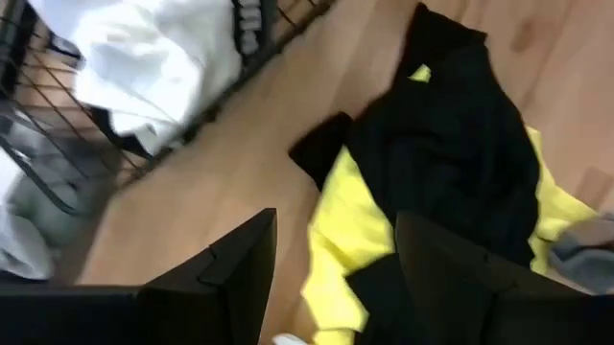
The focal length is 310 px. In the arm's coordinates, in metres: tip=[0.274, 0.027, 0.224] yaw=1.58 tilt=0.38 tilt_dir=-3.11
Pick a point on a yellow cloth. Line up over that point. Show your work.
Yellow cloth: at (350, 228)
Going straight down, the gripper lands at: (323, 201)
Gap right in the image ≈ 0.024 m
Gap up in the image ≈ -0.023 m
Image right, in the arm's axes = (cos(yaw), sin(yaw)) = (cos(1.58), sin(1.58)) = (-0.009, 1.000)
Image up, in the arm's axes = (-sin(yaw), cos(yaw)) = (-1.000, -0.009)
Move = gap right × image right + gap up × image up = 0.024 × (-0.009, 1.000) + (-0.023) × (-1.000, -0.009) = (0.023, 0.024) m
New position = tip + move = (0.274, 0.027) + (0.023, 0.024) = (0.297, 0.051) m
Distance to move = √(0.023² + 0.024²) = 0.033 m
Lined up already (within 0.02 m)? 0.033 ≥ 0.02, so no
